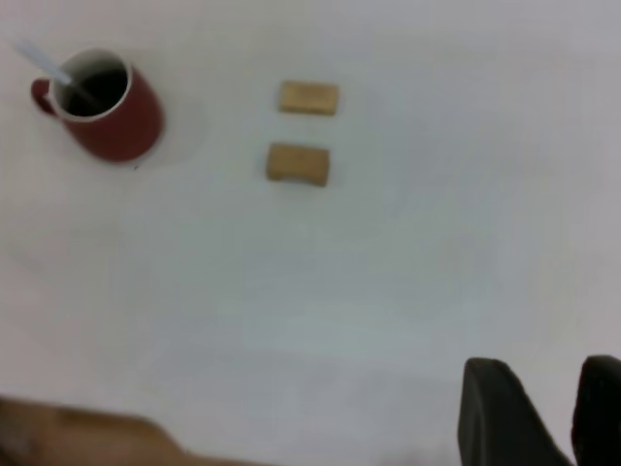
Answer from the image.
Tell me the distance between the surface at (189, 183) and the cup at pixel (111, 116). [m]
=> 0.106m
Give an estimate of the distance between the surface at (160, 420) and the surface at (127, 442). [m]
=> 0.034m
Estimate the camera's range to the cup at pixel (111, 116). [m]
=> 0.561m
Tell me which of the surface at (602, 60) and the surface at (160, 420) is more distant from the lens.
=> the surface at (602, 60)
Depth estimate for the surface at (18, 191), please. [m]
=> 0.630m
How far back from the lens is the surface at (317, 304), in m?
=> 0.579m
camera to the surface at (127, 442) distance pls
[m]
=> 0.541m
